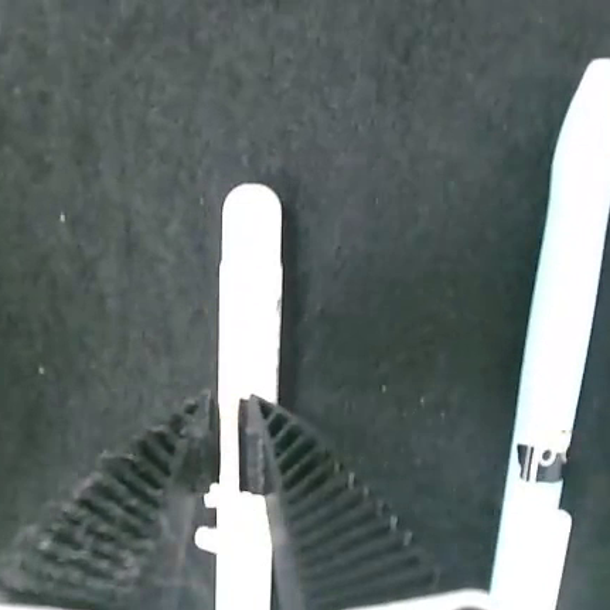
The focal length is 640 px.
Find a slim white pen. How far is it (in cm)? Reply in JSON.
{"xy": [535, 530], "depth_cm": 13.7}
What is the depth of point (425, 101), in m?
0.124
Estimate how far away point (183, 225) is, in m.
0.132
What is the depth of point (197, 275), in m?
0.134
